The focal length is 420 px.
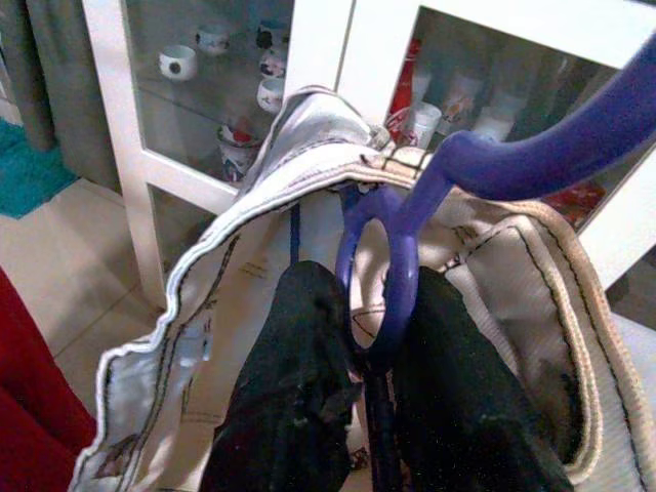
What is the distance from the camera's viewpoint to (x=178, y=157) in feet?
2.363

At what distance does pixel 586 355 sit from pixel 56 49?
1114 mm

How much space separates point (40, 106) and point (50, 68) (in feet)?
0.432

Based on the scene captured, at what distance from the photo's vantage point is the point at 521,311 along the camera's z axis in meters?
0.092

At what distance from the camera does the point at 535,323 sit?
0.292 feet

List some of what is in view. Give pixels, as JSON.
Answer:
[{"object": "blue plastic hanger", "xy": [395, 256]}]

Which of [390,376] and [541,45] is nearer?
[390,376]

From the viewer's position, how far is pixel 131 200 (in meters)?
0.725

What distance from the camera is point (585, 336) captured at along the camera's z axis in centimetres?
8.2

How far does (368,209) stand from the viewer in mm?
83

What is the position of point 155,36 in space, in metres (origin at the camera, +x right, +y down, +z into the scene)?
(-0.247, -0.291, 0.590)

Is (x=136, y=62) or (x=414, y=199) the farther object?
(x=136, y=62)

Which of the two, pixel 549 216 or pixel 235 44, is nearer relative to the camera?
pixel 549 216

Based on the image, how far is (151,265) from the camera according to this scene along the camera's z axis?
0.827m

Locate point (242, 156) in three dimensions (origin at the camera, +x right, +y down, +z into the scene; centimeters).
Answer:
(-16.4, -16.1, 78.9)

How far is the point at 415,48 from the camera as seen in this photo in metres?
0.413

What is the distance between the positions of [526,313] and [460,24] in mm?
372

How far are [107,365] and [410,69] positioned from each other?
0.425m
